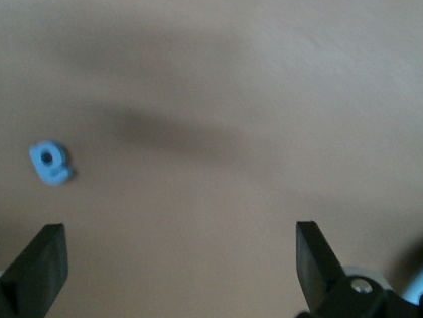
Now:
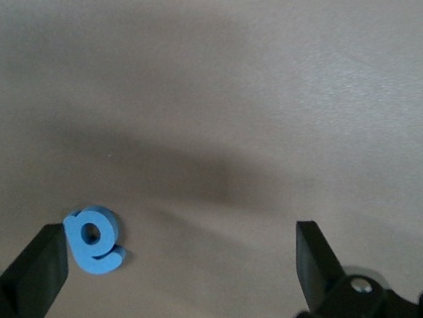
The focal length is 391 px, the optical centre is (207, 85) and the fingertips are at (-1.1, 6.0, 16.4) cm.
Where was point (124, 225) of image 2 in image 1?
[69, 153]
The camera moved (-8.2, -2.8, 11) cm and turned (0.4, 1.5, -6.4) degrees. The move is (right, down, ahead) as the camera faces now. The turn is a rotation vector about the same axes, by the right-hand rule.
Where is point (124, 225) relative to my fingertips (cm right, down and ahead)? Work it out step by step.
Same point in image 1: (69, 153)
Lens distortion: small
Corrected for the turn = (69, 153) rotated by (-0.4, -1.5, 6.4) degrees = (50, 140)
Disparity in y = 140 − 225 = -85 px
Pixels from centre = 140 − 85 = 55 px
Depth = (focal length × move down − pixels from centre × move ahead) ÷ disparity = (391 × (-2.8) − 55 × 11) ÷ (-85) = (-1094.8 − 605) ÷ (-85) = -1699.8 ÷ (-85) = 20.0 cm
Right of the camera = (x − centre x) × depth ÷ focal length = (124 − 207) × 20.0 ÷ 391 = -4.2 cm
Down from the camera = (y − centre y) × depth ÷ focal length = (225 − 85) × 20.0 ÷ 391 = 7.2 cm
Offset = (right, down, depth) − fingertips = (-4.2, 7.2, 20.0) − (-1.1, 6.0, 16.4) = (-3.1, 1.2, 3.6) cm
Would the fingertips close on that exact spot? no
